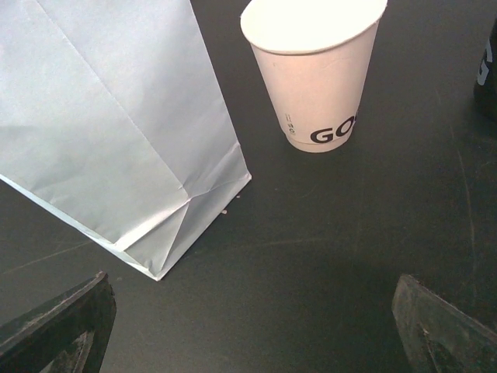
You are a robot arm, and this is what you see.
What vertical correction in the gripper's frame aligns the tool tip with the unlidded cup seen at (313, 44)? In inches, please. Up by 2.7 in.
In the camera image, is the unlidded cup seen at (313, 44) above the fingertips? Yes.
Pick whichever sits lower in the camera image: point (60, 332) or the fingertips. Point (60, 332).
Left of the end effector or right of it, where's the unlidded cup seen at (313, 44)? Right.
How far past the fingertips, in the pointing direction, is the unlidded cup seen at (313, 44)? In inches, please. 4.5 in.
